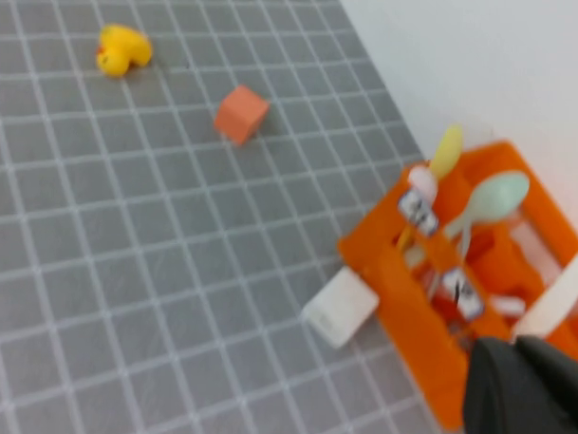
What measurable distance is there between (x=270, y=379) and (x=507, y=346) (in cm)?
38.5

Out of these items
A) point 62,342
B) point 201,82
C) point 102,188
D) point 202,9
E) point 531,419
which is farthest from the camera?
point 202,9

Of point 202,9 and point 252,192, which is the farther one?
point 202,9

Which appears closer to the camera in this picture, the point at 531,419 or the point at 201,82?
the point at 531,419

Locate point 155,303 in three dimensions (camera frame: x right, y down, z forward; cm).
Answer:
(-10.9, 7.1, 47.0)

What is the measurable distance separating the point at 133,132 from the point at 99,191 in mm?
74

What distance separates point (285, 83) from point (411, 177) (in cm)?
24.1

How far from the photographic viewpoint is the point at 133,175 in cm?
52.3

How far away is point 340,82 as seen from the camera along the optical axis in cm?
68.3

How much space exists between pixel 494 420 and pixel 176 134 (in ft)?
1.638

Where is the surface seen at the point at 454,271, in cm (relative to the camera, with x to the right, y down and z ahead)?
(12.6, 4.1, 44.1)

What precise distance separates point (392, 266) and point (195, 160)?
0.211 m

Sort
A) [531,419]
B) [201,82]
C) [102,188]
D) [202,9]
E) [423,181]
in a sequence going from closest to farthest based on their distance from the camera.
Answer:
[531,419], [423,181], [102,188], [201,82], [202,9]

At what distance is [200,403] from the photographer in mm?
442

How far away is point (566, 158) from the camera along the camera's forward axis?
50.6 centimetres

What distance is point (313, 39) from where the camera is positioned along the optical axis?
70.3cm

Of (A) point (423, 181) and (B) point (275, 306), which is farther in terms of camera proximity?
(B) point (275, 306)

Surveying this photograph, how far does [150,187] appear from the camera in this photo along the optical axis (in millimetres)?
523

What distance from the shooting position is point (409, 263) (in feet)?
1.628

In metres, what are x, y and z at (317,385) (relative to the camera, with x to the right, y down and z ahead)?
(0.024, 0.142, 0.487)

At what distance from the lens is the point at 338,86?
678mm

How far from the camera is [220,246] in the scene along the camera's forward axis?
0.520 metres

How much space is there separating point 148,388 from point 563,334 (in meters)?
0.325
